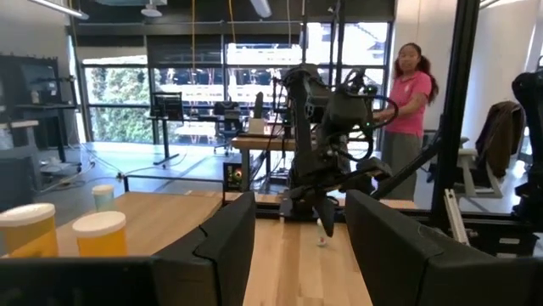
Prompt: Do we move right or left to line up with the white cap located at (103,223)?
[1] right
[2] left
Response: 2

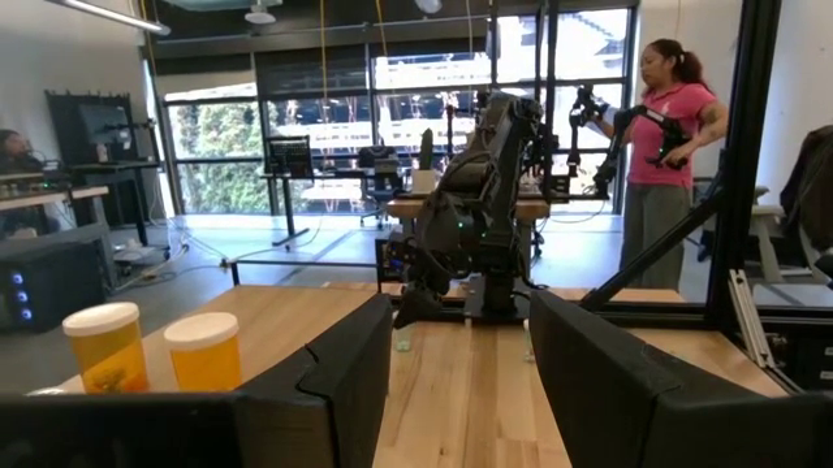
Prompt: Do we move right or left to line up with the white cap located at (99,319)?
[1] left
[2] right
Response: 1

